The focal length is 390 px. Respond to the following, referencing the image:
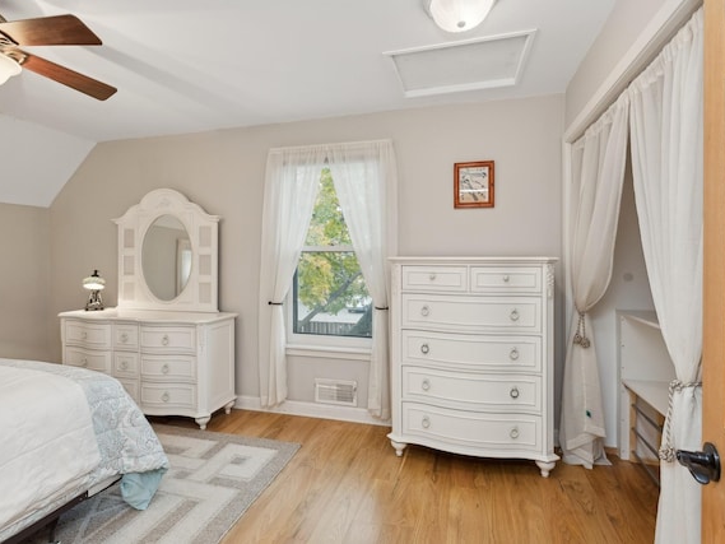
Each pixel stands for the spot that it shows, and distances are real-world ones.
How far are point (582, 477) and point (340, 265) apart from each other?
2.21 meters

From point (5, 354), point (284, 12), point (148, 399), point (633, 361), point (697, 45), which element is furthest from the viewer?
point (5, 354)

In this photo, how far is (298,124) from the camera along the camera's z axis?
324cm

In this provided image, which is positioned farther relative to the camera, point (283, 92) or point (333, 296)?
point (333, 296)

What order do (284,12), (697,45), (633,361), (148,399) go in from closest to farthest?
(697,45)
(284,12)
(633,361)
(148,399)

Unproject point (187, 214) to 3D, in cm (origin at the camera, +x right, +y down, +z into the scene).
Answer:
(-156, -51, 346)

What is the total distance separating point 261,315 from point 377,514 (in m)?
1.83

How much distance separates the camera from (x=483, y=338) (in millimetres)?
2335

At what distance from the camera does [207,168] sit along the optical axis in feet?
11.4

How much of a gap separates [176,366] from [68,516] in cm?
119

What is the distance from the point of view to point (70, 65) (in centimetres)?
232

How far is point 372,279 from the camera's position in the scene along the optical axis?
9.98 ft

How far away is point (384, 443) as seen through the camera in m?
2.78

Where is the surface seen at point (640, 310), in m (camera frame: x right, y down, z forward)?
(1.84, 0.25, 2.58)

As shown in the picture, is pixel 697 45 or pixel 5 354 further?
pixel 5 354

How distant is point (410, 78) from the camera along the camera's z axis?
2516 millimetres

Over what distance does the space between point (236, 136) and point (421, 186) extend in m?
1.69

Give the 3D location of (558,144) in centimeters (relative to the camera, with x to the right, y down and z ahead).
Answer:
(138, -90, 273)

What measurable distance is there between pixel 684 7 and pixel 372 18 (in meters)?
1.23

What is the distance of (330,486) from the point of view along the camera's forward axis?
2277 millimetres

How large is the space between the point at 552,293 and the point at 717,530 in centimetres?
165

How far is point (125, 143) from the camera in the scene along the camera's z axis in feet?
12.1

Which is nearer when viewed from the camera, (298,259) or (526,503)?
(526,503)
